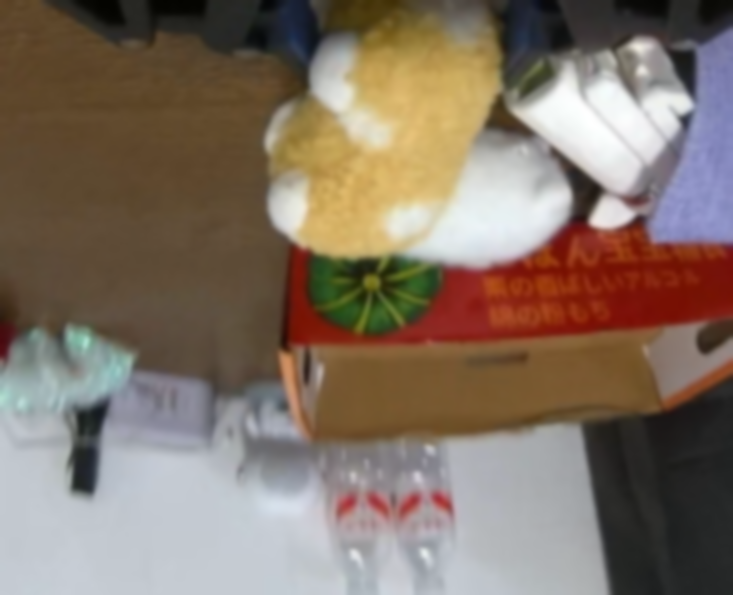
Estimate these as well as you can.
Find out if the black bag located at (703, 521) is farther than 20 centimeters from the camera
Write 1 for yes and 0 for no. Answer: 1
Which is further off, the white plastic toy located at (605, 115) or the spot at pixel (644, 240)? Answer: the spot at pixel (644, 240)
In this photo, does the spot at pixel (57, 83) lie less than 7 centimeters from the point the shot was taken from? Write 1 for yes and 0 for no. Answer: 0
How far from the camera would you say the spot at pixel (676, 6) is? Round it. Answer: about 6 centimeters
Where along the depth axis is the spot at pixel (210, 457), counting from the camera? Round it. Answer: about 54 centimeters
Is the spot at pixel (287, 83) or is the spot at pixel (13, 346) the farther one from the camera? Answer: the spot at pixel (13, 346)
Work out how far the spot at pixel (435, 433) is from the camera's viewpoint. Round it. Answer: about 43 centimeters
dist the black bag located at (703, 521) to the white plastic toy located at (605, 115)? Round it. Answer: about 48 centimeters
